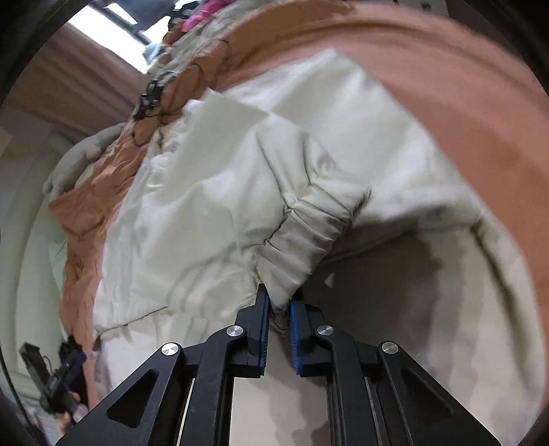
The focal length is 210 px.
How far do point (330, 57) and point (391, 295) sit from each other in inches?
11.21

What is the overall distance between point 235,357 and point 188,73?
602 mm

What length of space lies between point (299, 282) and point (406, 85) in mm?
215

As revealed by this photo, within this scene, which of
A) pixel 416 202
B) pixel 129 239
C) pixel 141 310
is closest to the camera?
pixel 416 202

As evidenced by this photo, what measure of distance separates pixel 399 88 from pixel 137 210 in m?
0.432

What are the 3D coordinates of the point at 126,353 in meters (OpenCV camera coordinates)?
(-0.216, 0.170, 0.214)

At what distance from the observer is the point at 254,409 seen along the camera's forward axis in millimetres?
111

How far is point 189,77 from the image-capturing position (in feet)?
1.292

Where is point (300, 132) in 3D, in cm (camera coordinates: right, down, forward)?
(1.6, -6.5, 12.1)

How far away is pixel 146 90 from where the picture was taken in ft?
1.492

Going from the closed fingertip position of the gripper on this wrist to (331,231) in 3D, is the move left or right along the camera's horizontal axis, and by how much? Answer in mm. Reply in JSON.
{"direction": "right", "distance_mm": 26}

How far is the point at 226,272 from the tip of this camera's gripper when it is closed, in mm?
35

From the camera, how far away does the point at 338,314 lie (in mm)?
120

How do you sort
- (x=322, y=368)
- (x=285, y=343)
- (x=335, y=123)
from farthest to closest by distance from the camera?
1. (x=335, y=123)
2. (x=285, y=343)
3. (x=322, y=368)

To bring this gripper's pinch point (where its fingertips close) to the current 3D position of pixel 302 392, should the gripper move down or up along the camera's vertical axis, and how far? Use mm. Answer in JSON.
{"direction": "down", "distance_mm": 60}

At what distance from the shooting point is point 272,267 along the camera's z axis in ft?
0.357

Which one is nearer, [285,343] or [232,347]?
[232,347]

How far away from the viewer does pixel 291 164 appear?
114 millimetres

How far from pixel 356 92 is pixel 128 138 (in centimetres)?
68.6

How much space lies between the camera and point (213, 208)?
0.133 meters

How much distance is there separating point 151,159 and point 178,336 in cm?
37.3

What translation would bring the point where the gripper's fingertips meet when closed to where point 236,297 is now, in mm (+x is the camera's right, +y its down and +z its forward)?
(-26, 3, 2)

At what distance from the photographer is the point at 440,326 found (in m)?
0.086

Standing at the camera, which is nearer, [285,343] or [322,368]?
[322,368]

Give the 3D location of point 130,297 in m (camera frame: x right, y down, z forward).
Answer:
(-0.209, 0.088, 0.244)

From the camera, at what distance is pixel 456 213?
8.8cm

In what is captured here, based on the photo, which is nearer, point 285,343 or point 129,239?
point 285,343
